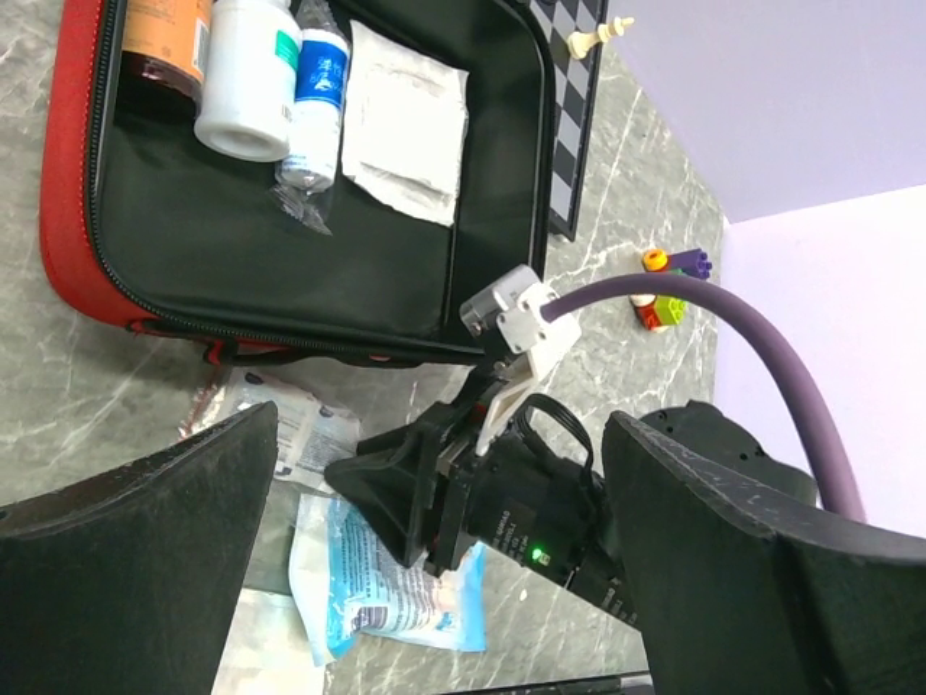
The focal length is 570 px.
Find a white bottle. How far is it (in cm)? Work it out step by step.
Position in the image: (249, 87)
Endpoints: (206, 73), (294, 83)
Size in pixels = sqrt((294 - 206)**2 + (83 - 73)**2) = 89 px
Real size ~ 4.0 cm
Distance = focal length * real size / size in pixels = 570 * 4.0 / 89 = 25.6 cm
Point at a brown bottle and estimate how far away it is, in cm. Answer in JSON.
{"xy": [165, 39], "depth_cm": 24.0}
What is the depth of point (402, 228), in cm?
38.9
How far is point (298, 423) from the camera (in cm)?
33.3
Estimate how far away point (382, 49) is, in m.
0.364
